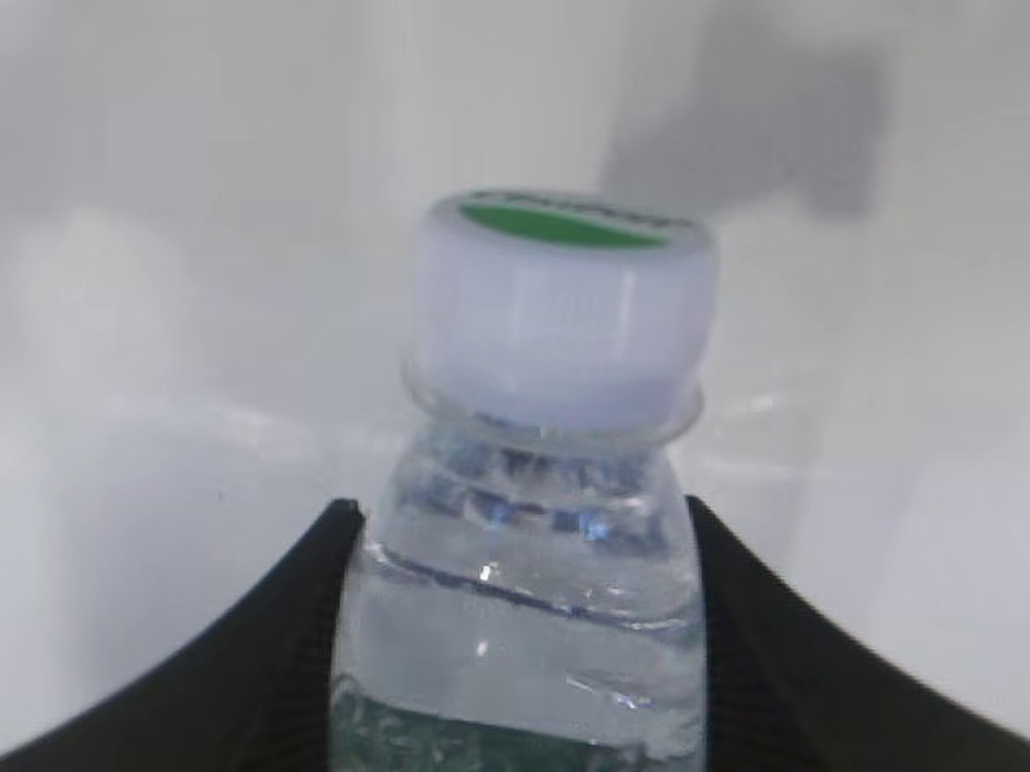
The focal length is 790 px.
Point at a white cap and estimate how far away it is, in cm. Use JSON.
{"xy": [567, 306], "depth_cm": 13.4}
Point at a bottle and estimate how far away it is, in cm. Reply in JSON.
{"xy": [531, 457], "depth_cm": 14.3}
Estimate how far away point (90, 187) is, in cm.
14.0
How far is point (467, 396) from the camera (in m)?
0.143
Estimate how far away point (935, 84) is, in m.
0.132
